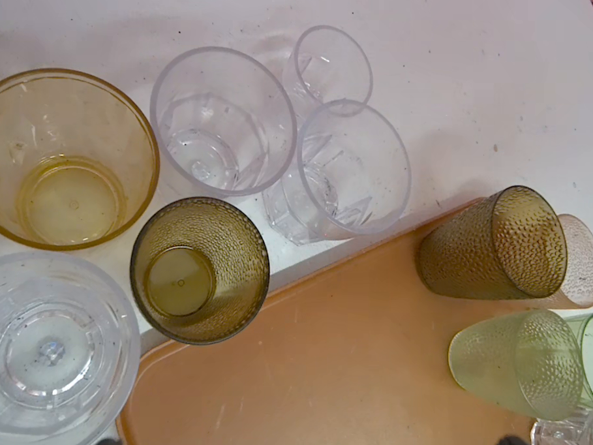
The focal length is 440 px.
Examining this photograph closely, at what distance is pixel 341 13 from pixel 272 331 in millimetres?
284

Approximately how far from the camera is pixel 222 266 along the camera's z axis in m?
0.296

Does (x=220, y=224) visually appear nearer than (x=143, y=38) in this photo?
Yes

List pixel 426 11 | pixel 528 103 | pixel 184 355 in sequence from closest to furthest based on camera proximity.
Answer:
pixel 184 355 → pixel 426 11 → pixel 528 103

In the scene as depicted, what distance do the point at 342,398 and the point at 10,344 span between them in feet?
0.720

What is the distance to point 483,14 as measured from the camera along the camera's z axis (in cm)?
50.5

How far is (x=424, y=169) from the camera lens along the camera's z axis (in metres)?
0.416

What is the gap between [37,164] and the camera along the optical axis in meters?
0.270

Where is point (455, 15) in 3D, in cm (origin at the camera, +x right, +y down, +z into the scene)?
(17.9, -21.7, 48.4)

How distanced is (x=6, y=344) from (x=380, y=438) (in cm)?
25.9

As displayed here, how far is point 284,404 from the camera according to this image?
311mm

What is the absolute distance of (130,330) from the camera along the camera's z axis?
0.216 metres

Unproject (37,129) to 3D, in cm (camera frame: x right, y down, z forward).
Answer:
(-14.0, -4.7, 24.1)

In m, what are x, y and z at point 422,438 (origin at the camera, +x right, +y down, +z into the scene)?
(0.102, 0.162, 0.350)

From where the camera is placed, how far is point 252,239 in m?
0.251

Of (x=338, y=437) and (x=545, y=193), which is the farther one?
(x=545, y=193)

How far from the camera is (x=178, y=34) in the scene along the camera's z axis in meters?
0.342

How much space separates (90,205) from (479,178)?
36.0 centimetres

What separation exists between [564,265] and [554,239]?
0.019 m

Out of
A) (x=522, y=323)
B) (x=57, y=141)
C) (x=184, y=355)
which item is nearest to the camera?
(x=57, y=141)

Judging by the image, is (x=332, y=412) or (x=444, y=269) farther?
(x=444, y=269)

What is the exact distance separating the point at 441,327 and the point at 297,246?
148 mm

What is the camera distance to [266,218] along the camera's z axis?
0.340 metres
